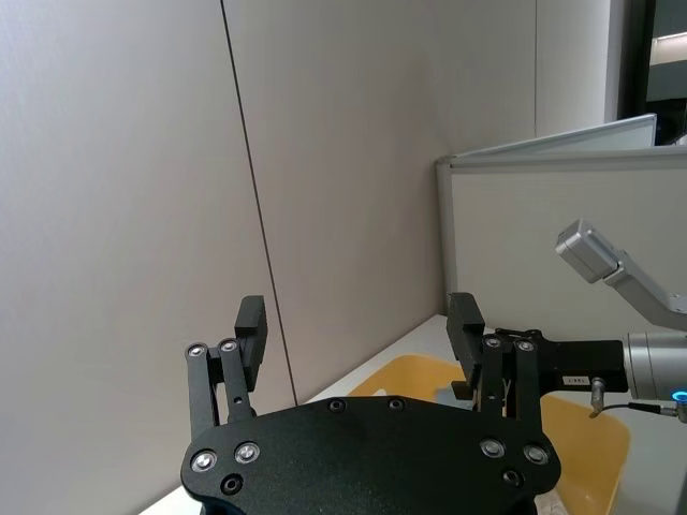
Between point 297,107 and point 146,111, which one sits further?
point 297,107

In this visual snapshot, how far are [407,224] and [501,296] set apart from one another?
26.6 cm

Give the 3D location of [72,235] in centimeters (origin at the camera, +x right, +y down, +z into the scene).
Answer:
(-29.3, -2.5, 45.4)

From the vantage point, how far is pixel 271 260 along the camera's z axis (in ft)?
2.194

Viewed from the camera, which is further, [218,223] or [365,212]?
[365,212]

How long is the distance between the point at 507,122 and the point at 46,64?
1094mm

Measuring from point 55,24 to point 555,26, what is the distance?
140.2cm

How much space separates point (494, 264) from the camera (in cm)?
92.3

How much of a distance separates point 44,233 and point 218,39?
316 millimetres

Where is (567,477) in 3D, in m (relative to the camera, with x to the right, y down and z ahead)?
(0.285, 0.278, 0.530)

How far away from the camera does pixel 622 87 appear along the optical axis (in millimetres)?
1911

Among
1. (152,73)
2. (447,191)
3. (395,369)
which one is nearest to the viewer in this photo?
(152,73)

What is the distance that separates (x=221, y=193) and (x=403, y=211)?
0.432 metres

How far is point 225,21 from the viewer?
1.785 feet

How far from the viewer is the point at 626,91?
6.447 ft

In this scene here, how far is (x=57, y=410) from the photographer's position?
0.465 meters

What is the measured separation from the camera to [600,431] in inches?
19.19

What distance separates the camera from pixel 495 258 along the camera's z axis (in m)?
0.916

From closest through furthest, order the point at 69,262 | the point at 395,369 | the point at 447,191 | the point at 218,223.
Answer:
the point at 69,262, the point at 218,223, the point at 395,369, the point at 447,191

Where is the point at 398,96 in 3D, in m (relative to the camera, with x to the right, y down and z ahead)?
(0.110, -0.316, 0.819)

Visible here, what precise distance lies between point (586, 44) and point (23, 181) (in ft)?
5.986

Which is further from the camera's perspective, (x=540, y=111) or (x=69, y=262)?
(x=540, y=111)

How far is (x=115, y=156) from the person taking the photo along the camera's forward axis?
0.475 metres
